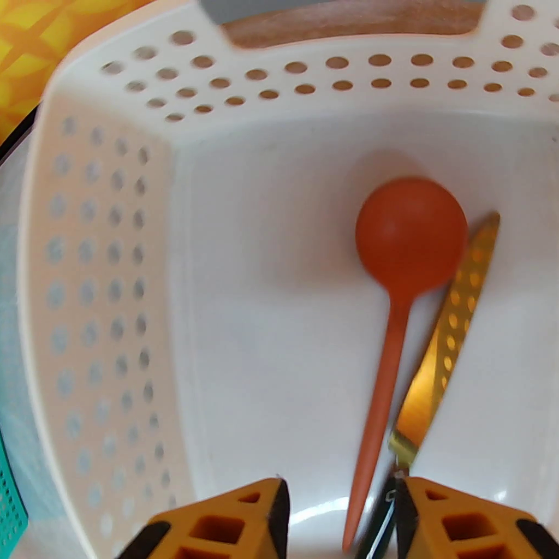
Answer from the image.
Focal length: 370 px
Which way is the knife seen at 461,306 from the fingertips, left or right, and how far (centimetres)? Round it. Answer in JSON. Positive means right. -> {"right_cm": 5}
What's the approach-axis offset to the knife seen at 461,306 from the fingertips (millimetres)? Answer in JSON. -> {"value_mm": 63}
